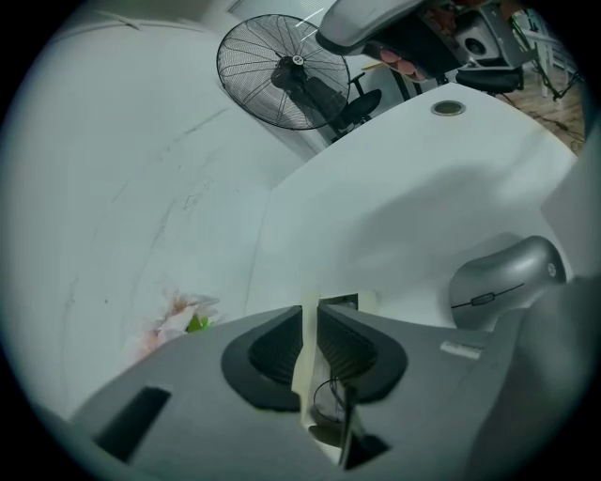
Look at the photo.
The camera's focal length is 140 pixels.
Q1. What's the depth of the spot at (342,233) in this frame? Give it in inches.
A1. 8.0

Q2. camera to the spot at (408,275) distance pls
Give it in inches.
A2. 4.9

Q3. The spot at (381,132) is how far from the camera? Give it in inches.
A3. 9.0

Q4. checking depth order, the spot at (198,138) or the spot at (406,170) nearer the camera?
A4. spot at (406,170)

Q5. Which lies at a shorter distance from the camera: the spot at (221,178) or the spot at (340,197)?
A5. spot at (340,197)

